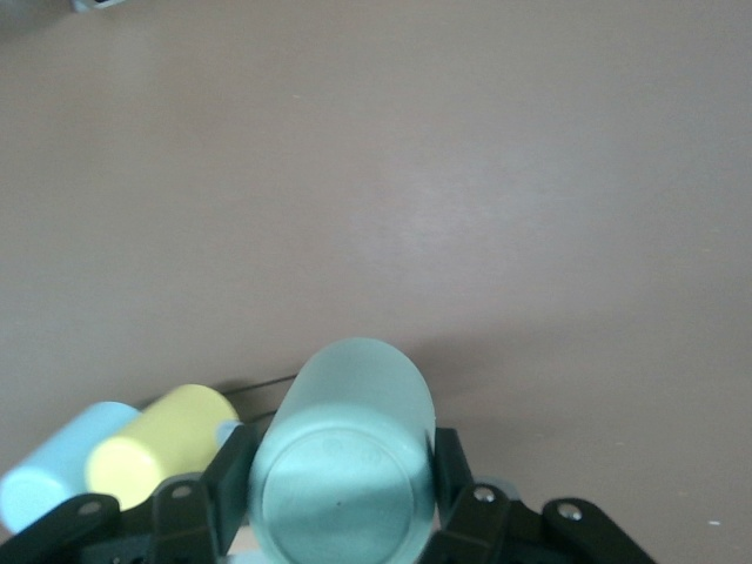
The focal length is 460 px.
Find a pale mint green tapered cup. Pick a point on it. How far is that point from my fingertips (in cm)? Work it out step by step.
Where the fingertips would meet: at (349, 449), depth: about 16.4 cm
Pale mint green tapered cup: at (343, 484), depth: about 12.8 cm
Ahead = object depth - fingertip depth = 12.8 - 16.4 = -3.6 cm
Right of the fingertips: about 0.1 cm
Down from the fingertips: about -0.3 cm
Distance = sqrt(ahead^2 + right^2 + down^2) = sqrt((-3.6)^2 + 0.1^2 + (-0.3)^2) = 3.6 cm
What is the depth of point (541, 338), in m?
0.41
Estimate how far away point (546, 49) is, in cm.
39.6
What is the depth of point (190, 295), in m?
0.45
